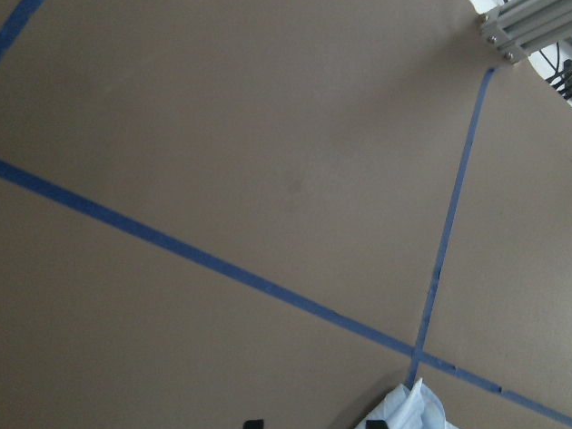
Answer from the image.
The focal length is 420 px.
Prompt: What's the z-distance of pixel (54, 149) from the camera?
Response: 270 mm

Prompt: Between pixel (258, 26) and pixel (64, 77), what's closest to the camera?
Response: Pixel (64, 77)

Prompt: How far are pixel (61, 92) and pixel (416, 109) from each other?
Response: 320 mm

Prompt: If I'm looking through this camera, how far away is pixel (416, 109)?
Response: 429 mm

Prompt: From the camera, how far is pixel (143, 206)?
Response: 291 mm

Prompt: For this photo, is pixel (61, 92) or pixel (515, 166) closer to the camera?
Response: Pixel (61, 92)

